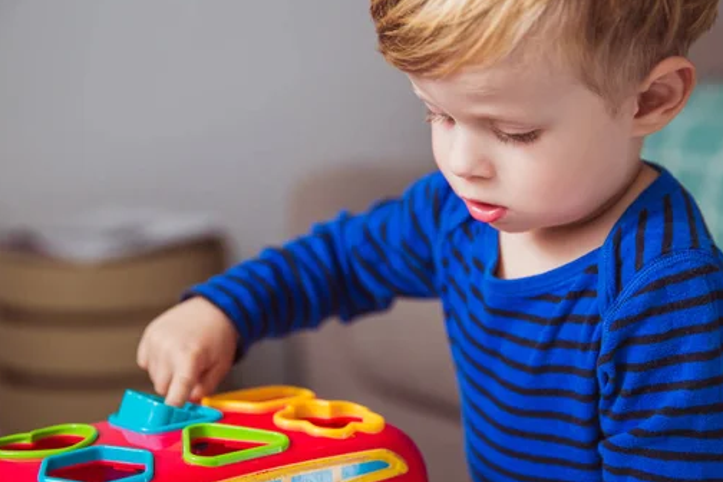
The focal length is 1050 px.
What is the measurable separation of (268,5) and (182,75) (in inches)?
9.0

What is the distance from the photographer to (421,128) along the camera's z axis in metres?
2.30

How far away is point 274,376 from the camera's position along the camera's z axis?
2232 mm

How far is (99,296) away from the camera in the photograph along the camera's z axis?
166cm

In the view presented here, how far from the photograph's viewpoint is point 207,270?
1.79 m

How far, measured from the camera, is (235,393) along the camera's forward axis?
785 mm

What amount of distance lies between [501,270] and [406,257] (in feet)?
0.42

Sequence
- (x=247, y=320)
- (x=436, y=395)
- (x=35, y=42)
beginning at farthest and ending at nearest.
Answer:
(x=35, y=42), (x=436, y=395), (x=247, y=320)

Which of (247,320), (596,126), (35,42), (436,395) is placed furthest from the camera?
(35,42)

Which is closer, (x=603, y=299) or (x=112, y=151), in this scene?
(x=603, y=299)

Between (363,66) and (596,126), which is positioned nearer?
(596,126)

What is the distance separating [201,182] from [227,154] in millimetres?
80

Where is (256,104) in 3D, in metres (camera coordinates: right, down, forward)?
(-0.22, -0.29, 2.18)

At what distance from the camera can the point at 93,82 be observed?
205cm

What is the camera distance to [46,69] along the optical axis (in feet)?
6.58

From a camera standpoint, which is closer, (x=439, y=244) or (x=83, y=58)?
(x=439, y=244)

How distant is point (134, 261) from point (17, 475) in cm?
105

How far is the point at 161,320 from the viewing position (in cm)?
82

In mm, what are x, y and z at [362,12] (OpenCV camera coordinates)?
(2, -485, 2213)

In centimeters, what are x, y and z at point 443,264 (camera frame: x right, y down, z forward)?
(7, 2, 86)

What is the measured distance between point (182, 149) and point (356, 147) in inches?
14.7

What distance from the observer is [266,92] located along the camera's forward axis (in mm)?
2184

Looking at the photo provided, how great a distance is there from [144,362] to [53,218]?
132 cm
